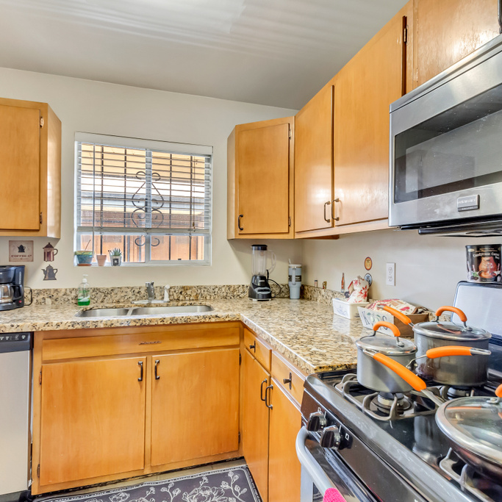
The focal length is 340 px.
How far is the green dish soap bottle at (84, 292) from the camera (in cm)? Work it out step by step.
Edge pixels: (83, 274), (83, 306)
Physical size ≈ 21.6 cm
Size in pixels = 306 - 274 = 32 px
Distance from the camera = focal length · physical size / size in pixels = 340 · 21.6 / 32 = 229.5 cm
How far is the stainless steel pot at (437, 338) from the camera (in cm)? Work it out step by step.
Edge pixels: (383, 307), (486, 381)
Physical size ≈ 31.2 cm
Size in pixels = √((486 - 383)² + (381 - 307)²) = 127 px
Distance from the camera = focal length · physical size / size in pixels = 340 · 31.2 / 127 = 83.5 cm
